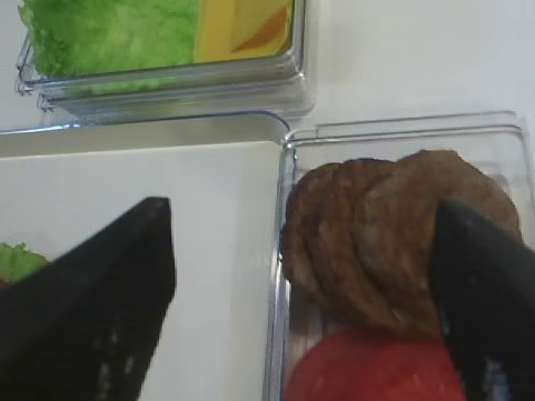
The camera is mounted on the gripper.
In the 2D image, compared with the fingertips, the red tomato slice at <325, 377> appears lower.
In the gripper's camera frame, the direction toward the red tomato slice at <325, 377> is down.
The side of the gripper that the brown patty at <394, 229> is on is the right.
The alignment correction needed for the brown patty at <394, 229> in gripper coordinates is 0.04 m right and 0.07 m down.
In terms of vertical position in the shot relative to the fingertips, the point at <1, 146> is further up.
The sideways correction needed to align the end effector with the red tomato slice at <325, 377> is 0.01 m right.
